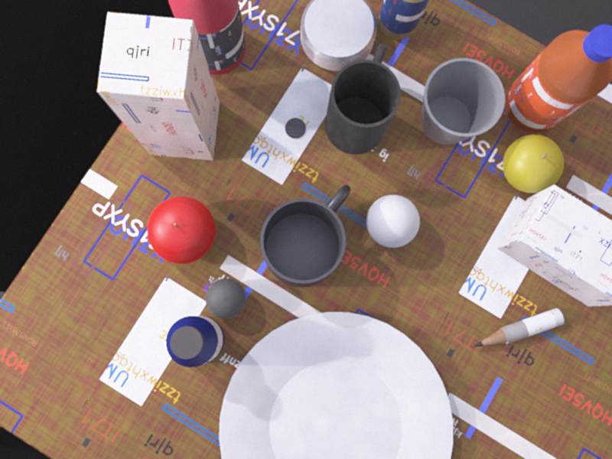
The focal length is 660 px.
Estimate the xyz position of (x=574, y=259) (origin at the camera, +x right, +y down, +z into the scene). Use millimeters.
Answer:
(268, 30, 657)

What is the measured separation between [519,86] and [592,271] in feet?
0.69

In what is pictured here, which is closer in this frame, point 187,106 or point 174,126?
point 187,106

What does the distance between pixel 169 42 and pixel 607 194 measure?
1.680ft

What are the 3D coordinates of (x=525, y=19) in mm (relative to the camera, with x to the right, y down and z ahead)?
(510, -487, 1525)

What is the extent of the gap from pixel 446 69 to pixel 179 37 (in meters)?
0.29

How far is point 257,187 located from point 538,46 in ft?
1.21

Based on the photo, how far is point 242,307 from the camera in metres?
0.69

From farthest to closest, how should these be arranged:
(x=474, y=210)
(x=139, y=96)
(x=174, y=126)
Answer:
(x=474, y=210), (x=174, y=126), (x=139, y=96)

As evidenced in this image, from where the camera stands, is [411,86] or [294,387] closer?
[294,387]

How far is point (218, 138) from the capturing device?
29.28 inches

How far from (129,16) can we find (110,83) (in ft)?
0.20

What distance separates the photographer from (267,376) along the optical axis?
2.294 ft

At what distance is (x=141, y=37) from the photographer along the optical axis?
0.54m

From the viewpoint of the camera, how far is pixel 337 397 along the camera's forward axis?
704mm

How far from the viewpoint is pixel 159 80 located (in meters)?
0.54

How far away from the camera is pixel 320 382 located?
706 mm

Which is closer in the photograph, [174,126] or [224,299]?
[174,126]

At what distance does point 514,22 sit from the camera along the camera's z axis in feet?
5.00

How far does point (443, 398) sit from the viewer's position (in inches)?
27.42

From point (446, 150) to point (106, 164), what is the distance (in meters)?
0.38

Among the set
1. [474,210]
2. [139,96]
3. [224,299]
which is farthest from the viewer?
[474,210]

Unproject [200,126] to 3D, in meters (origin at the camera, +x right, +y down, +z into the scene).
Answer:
(-0.101, -0.098, 0.627)
